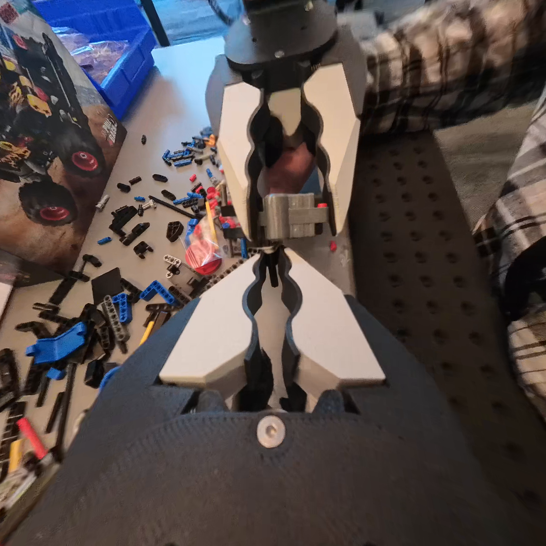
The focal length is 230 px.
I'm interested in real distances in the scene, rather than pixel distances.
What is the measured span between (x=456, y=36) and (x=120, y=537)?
0.346 meters

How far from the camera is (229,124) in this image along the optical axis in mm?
137

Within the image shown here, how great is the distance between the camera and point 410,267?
188 millimetres

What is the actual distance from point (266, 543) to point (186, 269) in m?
0.228

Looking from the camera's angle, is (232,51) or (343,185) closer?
(343,185)

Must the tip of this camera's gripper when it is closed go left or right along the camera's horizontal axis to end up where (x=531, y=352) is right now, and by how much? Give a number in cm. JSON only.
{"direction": "right", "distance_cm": 14.5}

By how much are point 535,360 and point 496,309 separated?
0.154 feet

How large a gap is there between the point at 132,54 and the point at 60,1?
6.66 inches

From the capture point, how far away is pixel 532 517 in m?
0.120

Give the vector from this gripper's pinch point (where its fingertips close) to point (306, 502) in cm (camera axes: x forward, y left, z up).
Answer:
(-11.2, -0.6, -5.6)

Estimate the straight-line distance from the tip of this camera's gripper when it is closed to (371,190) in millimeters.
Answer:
140

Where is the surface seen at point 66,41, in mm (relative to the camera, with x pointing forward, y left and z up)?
(372, 336, 375)

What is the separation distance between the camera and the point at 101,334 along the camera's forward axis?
22.1 cm

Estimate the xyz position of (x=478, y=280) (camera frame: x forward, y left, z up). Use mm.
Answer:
(175, -158, -6)

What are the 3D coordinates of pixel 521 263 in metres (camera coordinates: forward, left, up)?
(0.140, -0.151, 0.006)

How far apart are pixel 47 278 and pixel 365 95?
385 millimetres

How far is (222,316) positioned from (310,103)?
12.7cm

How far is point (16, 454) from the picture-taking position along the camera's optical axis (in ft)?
0.620

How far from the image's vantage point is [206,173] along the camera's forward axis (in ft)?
0.993

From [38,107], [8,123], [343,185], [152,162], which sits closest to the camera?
[343,185]

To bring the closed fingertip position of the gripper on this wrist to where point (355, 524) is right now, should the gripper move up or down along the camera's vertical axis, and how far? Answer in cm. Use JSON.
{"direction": "down", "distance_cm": 5.7}

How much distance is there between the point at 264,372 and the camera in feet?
0.608

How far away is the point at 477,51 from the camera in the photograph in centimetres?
20.0

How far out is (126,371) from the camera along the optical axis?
6.5 centimetres

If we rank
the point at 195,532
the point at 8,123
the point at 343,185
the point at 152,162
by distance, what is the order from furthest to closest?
1. the point at 152,162
2. the point at 8,123
3. the point at 343,185
4. the point at 195,532

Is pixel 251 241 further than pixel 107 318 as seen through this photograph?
No

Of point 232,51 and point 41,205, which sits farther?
point 41,205
